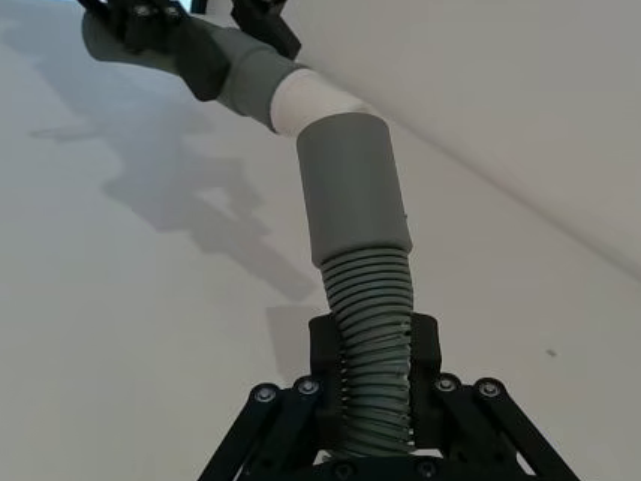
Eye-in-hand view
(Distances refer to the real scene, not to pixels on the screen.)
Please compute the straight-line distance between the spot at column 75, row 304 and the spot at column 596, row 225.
A straight line from the spot at column 75, row 304 to the spot at column 596, row 225 would be 425 millimetres long.

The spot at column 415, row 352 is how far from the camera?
In camera coordinates, the spot at column 415, row 352 has a depth of 158 millimetres.

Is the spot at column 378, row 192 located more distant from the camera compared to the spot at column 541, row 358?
no

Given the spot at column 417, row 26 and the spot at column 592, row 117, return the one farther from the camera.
Between the spot at column 417, row 26 and the spot at column 592, row 117, the one lying at greater depth is the spot at column 417, row 26.

